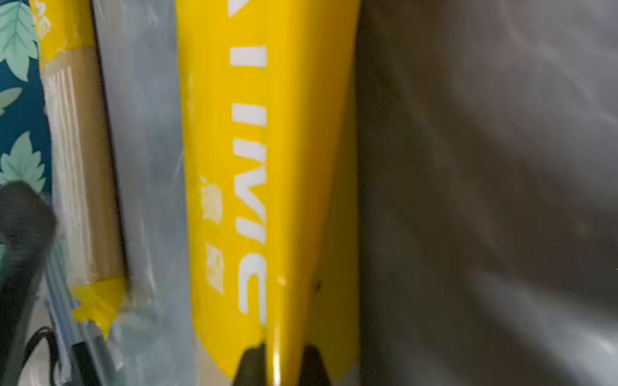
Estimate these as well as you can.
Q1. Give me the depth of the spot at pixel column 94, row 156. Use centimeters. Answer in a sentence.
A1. The distance from the camera to the spot at pixel column 94, row 156 is 29.3 cm.

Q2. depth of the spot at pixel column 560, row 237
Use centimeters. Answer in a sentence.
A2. From the viewpoint of this photo, the spot at pixel column 560, row 237 is 8.7 cm away.

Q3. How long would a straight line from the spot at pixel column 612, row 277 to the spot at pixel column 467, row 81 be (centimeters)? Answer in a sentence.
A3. In the real scene, the spot at pixel column 612, row 277 and the spot at pixel column 467, row 81 are separated by 3.5 cm, point to point.

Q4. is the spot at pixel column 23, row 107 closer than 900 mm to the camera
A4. yes

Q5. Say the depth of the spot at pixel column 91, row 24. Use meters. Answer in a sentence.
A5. From the lens, the spot at pixel column 91, row 24 is about 0.297 m away.

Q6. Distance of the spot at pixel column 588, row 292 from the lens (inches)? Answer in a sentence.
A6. Along the camera's viewing axis, the spot at pixel column 588, row 292 is 3.4 in out.

